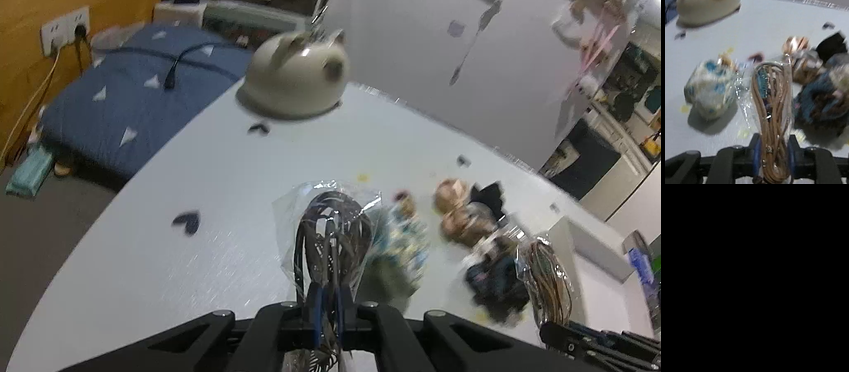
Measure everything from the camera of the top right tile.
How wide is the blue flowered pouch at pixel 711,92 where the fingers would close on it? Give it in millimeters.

Around 70 mm.

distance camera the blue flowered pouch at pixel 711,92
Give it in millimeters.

Around 274 mm.

